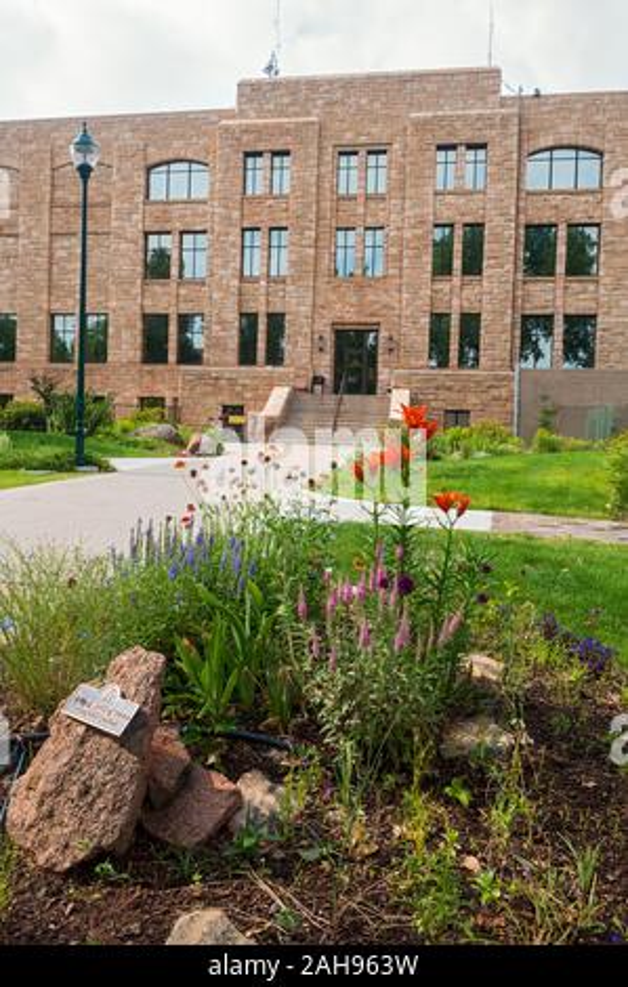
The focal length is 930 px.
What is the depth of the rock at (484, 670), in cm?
399.5
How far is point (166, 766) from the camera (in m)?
2.893
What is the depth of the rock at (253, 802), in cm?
293.2
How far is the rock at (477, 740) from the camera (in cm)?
331.1
